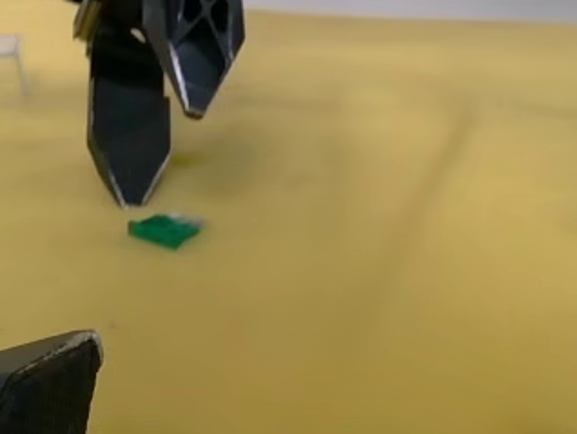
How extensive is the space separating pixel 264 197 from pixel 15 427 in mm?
171

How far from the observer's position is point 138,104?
25.1 centimetres

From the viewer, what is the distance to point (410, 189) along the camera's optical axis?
0.802 feet

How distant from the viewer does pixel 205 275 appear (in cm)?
19.4

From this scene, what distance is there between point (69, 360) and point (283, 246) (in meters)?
0.123

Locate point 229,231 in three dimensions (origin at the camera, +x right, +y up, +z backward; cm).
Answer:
(-1.8, -0.5, -21.7)

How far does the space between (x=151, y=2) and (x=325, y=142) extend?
94 millimetres

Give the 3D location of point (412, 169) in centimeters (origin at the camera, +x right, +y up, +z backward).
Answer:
(4.3, 1.6, -25.8)

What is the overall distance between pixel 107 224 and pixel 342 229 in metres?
0.071

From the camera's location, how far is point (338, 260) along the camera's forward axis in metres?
0.203

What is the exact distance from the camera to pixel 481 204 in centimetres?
23.6

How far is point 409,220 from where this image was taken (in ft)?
0.737

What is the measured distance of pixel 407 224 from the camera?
22.2cm

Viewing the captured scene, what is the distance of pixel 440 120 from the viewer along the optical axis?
301 mm

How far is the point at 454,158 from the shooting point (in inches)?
10.50

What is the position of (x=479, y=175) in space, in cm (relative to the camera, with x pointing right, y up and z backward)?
(6.6, 1.4, -25.6)
